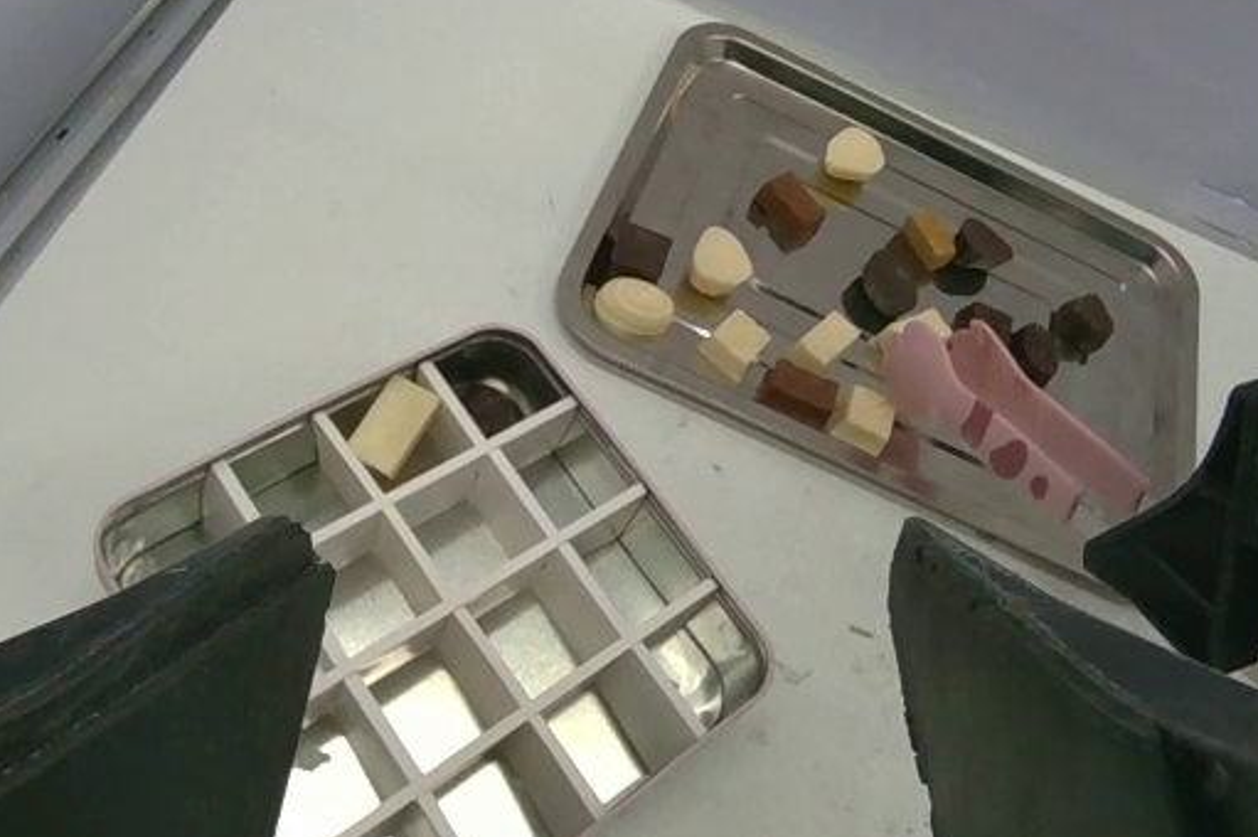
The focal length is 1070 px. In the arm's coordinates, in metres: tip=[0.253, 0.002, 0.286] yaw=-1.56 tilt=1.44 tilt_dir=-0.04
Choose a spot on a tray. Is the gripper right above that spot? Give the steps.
Tray: pixel (547, 653)
Where the gripper would land: (401, 831)
Offset right in the image ≈ 0.050 m
Offset up in the image ≈ 0.070 m
Image right, in the arm's axes = (cos(yaw), sin(yaw)) = (cos(-1.56), sin(-1.56)) = (0.011, -1.000)
Image up, in the arm's axes = (-sin(yaw), cos(yaw)) = (1.000, 0.011)
Move = offset right × image right + offset up × image up = 0.050 × (0.011, -1.000) + 0.070 × (1.000, 0.011) = (0.071, -0.049) m
Goal = tip + move = (0.253, 0.002) + (0.071, -0.049) = (0.324, -0.047) m
Distance to move = √(0.071² + (-0.049)²) = 0.086 m
Lined up (within 0.02 m)? 0.086 ≥ 0.02, so no
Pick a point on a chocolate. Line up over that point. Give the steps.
Chocolate: pixel (793, 390)
Where the gripper would land: (401, 831)
Offset right in the image ≈ 0.164 m
Offset up in the image ≈ 0.213 m
Image right, in the arm's axes = (cos(yaw), sin(yaw)) = (cos(-1.56), sin(-1.56)) = (0.011, -1.000)
Image up, in the arm's axes = (-sin(yaw), cos(yaw)) = (1.000, 0.011)
Move = offset right × image right + offset up × image up = 0.164 × (0.011, -1.000) + 0.213 × (1.000, 0.011) = (0.215, -0.162) m
Goal = tip + move = (0.253, 0.002) + (0.215, -0.162) = (0.468, -0.160) m
Distance to move = √(0.215² + (-0.162)²) = 0.269 m
Lined up before moving (within 0.02 m)? 0.269 ≥ 0.02, so no
